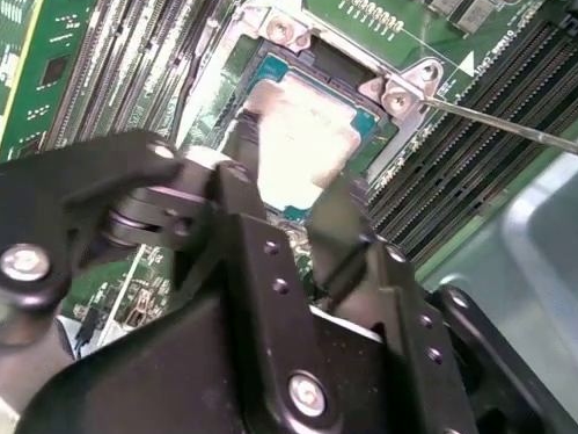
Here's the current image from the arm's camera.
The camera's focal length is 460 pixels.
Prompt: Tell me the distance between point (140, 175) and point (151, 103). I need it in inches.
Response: Best guess: 3 inches.

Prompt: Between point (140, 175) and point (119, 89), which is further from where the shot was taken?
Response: Point (119, 89).

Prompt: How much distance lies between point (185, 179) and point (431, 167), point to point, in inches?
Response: My estimate is 4 inches.

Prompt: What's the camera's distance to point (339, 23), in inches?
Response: Looks like 6 inches.

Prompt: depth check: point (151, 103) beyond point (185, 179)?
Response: Yes

